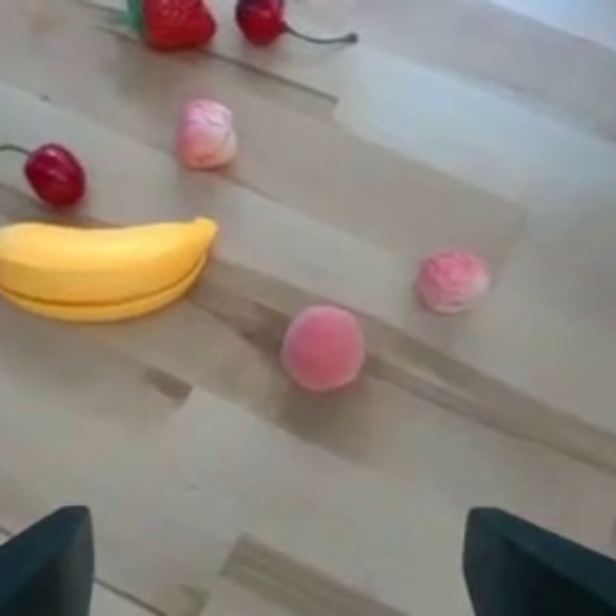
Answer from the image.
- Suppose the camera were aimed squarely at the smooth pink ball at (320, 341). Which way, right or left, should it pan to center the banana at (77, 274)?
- left
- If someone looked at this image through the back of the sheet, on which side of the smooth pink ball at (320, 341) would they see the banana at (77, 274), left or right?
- right
